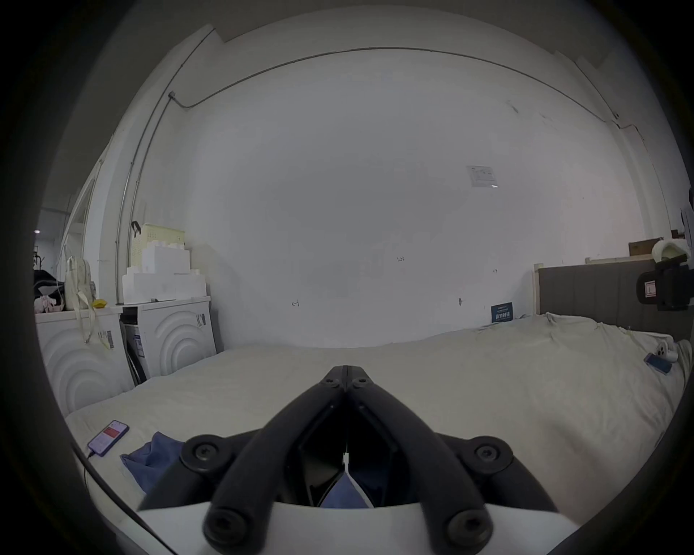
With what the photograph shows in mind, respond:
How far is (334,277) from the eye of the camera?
46.74 inches

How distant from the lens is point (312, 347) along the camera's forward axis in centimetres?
119.4

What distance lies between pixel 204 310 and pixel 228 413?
2.952 ft

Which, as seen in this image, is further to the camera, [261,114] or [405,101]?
[261,114]

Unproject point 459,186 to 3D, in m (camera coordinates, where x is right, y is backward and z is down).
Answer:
(0.722, -1.107, -0.592)

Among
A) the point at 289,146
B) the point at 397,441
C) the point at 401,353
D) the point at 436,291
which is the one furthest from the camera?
the point at 289,146

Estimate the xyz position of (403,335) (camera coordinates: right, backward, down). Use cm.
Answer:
(32.7, -113.4, 33.4)

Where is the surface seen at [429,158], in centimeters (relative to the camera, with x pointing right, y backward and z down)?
(53.7, -112.9, -78.3)

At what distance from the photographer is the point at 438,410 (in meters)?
0.423

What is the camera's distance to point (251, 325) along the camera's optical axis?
1246 mm

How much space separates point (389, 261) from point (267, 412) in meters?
0.956

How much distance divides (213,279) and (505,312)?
6.642 ft

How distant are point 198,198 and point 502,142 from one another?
8.173 feet

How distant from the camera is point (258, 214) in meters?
1.252

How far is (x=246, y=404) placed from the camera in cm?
49.9

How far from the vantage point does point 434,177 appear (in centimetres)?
112.6

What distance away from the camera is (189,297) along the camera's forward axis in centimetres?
103.5

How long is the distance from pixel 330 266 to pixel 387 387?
765 millimetres

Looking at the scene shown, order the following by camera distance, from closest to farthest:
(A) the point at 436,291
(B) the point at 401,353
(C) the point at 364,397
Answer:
(C) the point at 364,397, (B) the point at 401,353, (A) the point at 436,291

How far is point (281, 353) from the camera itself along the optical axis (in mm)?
1027

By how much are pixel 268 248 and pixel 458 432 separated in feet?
4.259

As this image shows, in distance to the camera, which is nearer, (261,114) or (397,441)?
(397,441)

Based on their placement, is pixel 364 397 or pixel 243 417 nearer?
pixel 364 397
